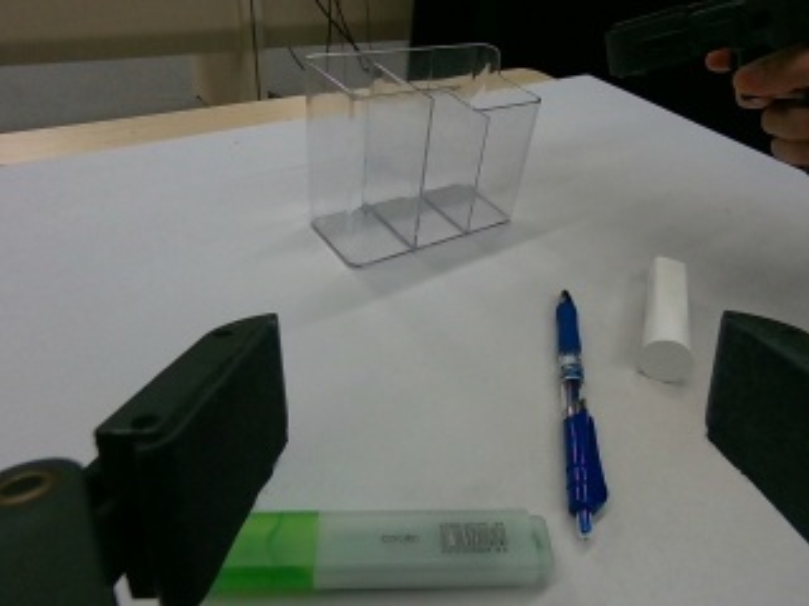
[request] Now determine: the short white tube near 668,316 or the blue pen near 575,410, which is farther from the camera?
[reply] the short white tube
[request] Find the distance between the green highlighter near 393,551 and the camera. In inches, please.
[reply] 7.0 inches
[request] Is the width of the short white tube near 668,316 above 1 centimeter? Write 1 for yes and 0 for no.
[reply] 1
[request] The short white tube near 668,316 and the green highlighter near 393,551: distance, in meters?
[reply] 0.185 meters
